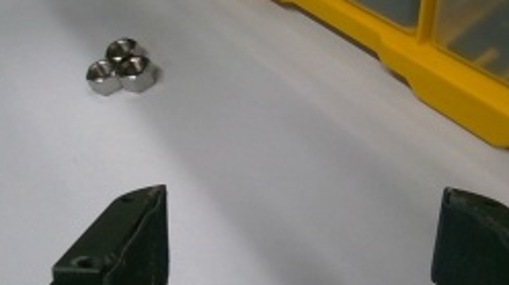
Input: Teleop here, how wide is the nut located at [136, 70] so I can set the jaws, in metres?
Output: 0.023 m
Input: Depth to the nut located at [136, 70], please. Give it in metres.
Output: 0.275 m
